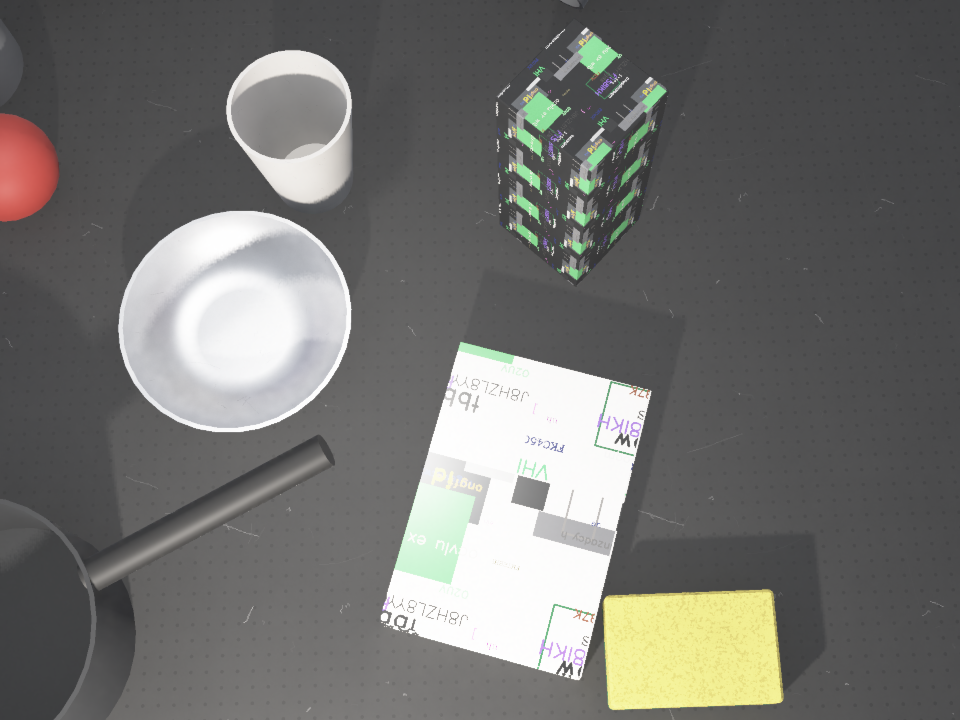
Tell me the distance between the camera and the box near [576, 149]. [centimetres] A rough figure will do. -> The estimated depth of the box near [576, 149] from the camera is 76 cm.
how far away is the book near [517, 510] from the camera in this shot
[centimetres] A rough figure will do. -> From the lens, the book near [517, 510] is about 87 cm away.
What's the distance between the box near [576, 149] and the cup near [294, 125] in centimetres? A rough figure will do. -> The box near [576, 149] and the cup near [294, 125] are 28 cm apart.
